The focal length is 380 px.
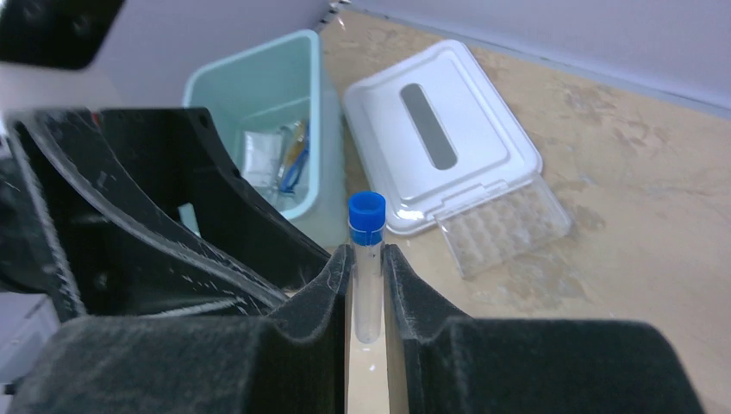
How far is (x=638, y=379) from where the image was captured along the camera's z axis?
0.103 ft

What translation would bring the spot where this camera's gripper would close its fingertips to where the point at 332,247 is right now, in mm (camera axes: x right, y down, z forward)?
(-53, 31, 358)

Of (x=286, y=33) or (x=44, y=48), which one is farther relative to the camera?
(x=286, y=33)

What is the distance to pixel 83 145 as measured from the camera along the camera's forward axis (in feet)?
0.413

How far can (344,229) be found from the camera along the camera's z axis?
19.61 inches

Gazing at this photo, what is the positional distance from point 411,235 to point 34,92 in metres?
0.558

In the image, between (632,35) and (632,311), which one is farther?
(632,35)

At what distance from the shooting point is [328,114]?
1.593ft

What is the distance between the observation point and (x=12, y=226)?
144mm

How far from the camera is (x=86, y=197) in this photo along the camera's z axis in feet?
0.402

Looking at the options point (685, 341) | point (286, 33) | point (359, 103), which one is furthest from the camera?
point (286, 33)

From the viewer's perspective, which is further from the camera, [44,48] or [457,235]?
[457,235]

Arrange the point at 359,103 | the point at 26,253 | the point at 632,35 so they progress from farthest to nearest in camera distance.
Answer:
the point at 359,103 → the point at 632,35 → the point at 26,253

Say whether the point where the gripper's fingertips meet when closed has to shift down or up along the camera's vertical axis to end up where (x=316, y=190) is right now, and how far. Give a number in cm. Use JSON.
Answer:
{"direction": "up", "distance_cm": 3.9}

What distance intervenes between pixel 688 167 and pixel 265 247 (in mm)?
471

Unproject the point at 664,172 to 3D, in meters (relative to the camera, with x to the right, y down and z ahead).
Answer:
(0.332, -0.047, 0.421)

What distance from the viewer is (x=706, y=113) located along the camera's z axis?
433 mm

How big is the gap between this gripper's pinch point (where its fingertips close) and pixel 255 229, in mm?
71

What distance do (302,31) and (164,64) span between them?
0.276 m

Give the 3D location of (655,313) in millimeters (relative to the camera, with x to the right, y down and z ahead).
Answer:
(281, 100, 368)

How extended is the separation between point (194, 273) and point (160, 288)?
17 millimetres

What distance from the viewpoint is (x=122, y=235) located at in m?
0.133

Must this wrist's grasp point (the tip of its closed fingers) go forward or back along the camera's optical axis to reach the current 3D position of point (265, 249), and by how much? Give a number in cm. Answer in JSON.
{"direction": "forward", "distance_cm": 4.3}

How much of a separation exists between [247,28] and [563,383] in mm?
795

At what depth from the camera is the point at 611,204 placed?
1.393 feet

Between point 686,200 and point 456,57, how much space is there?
355 mm

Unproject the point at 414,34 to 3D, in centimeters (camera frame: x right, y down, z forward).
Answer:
(7.2, -31.1, 64.7)
